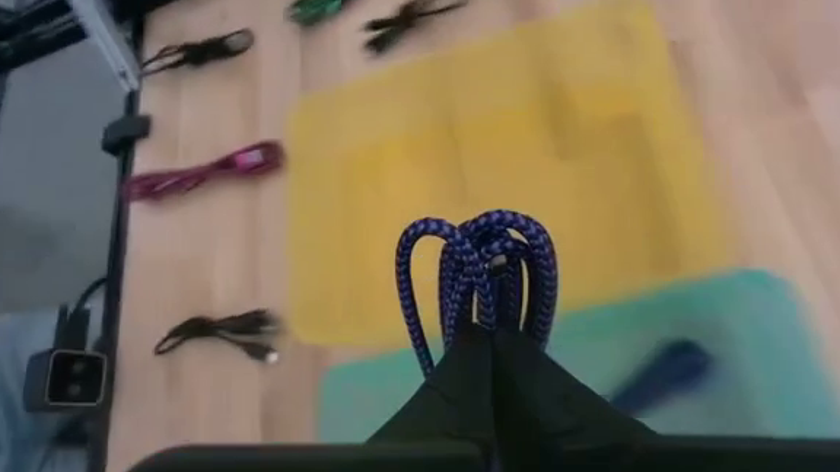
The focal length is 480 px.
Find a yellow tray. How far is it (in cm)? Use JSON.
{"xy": [531, 123], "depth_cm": 35.9}
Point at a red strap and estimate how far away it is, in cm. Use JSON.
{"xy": [257, 159], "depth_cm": 41.0}
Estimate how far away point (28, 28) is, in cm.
58.1
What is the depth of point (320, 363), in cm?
35.2
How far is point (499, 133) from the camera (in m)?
0.365
